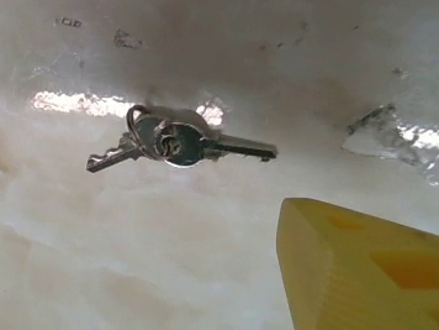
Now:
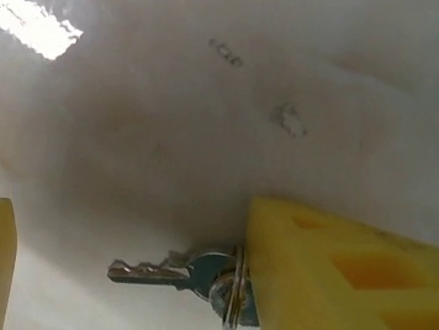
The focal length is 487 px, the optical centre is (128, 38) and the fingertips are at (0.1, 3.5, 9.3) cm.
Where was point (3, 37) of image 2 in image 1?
out of view
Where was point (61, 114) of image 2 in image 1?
[11, 115]
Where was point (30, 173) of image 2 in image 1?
[20, 164]
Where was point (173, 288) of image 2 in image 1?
[131, 160]
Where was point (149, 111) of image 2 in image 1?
[52, 82]
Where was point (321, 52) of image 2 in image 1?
out of view
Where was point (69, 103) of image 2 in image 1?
[10, 104]
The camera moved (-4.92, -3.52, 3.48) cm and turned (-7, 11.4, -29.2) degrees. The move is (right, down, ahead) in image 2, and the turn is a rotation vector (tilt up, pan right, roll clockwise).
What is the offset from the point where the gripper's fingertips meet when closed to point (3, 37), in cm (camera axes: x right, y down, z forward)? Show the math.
In image 1: out of view, so can't triangulate
Depth ≈ 9.7 cm
Right of the camera = (x - centre x) · depth / focal length = (3 - 128) · 9.7 / 487 = -2.5 cm
Down from the camera = (y - centre y) · depth / focal length = (37 - 38) · 9.7 / 487 = 0.0 cm
Offset = (right, down, depth) - fingertips = (-2.5, 0.0, 9.7) - (0.1, 3.5, 9.3) = (-2.6, -3.5, 0.4) cm
Between the fingers? no
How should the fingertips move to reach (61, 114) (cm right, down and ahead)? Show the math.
In image 1: (11, 115)
Lens distortion: small
Corrected for the turn = (11, 115) rotated by (7, -11.4, 29.2) degrees = (-103, -36)
Parallax in x = -103 - 61 = -164 px
Pixels from centre = -103 - 128 = -231 px
Depth = (focal length · move right - pixels from centre · move ahead) / parallax = (487 · (-4.92) - (-231) · 3.48) / (-164) = (-2396.04 - (-803.88)) / (-164) = -1592.16 / (-164) = 9.7 cm
Right of the camera = (x - centre x) · depth / focal length = (61 - 128) · 9.7 / 487 = -1.3 cm
Down from the camera = (y - centre y) · depth / focal length = (114 - 38) · 9.7 / 487 = 1.5 cm
Offset = (right, down, depth) - fingertips = (-1.3, 1.5, 9.7) - (0.1, 3.5, 9.3) = (-1.4, -2.0, 0.4) cm
Between the fingers? maybe
